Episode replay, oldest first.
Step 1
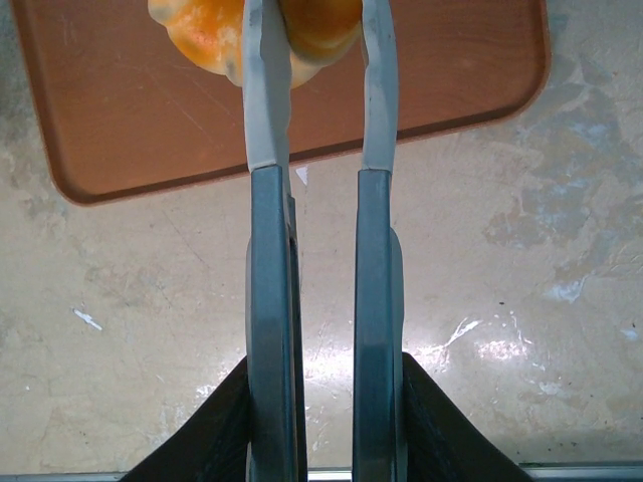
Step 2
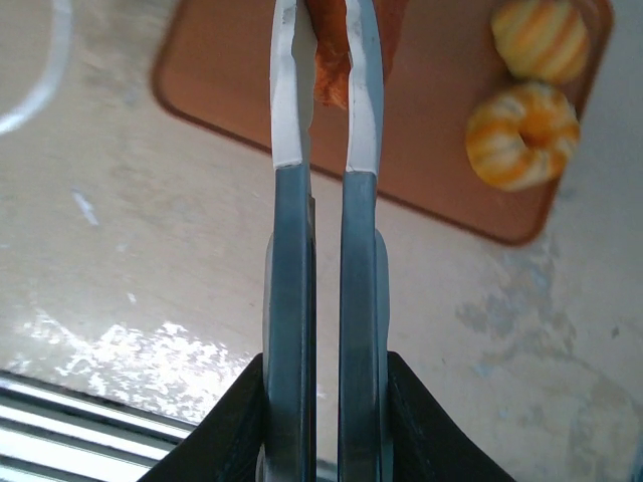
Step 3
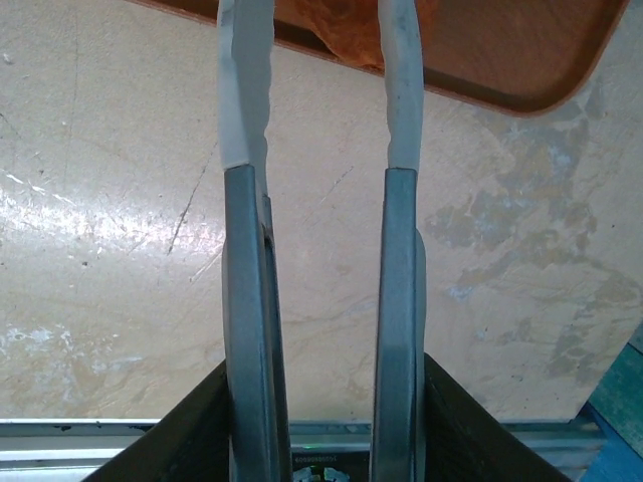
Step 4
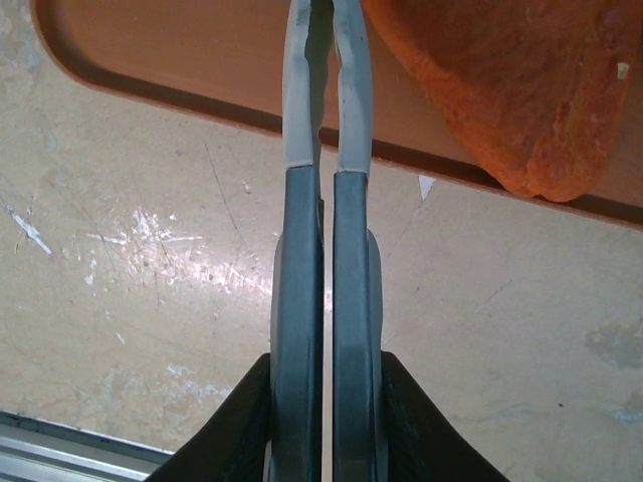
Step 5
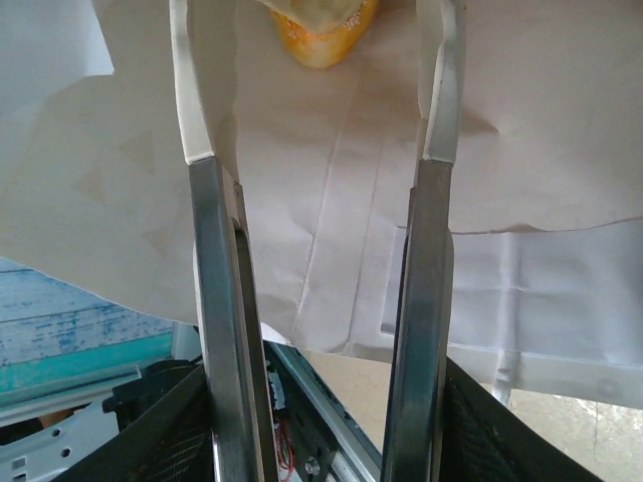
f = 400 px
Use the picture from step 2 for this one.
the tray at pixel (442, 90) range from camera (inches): 14.4
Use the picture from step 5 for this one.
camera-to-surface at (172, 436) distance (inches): 2.4
